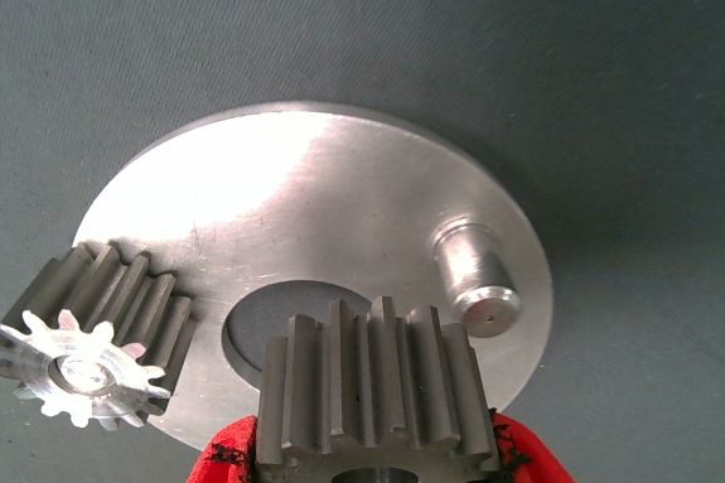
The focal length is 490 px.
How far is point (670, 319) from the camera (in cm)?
14.0
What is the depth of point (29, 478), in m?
0.207
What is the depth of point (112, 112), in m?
0.108
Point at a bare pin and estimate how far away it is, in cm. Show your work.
Pixel: (479, 281)
Endpoints: (446, 292), (506, 269)
Size in pixels = √((506 − 446)² + (292 − 269)²) = 64 px
Physical size ≈ 1.4 cm
Depth = focal length × physical size ÷ size in pixels = 490 × 1.4 ÷ 64 = 10.7 cm
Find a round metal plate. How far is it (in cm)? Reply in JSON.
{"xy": [298, 202], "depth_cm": 11.4}
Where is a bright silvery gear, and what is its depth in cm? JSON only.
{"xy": [88, 347], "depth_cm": 10.6}
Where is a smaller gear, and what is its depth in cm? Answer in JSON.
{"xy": [373, 397], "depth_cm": 7.7}
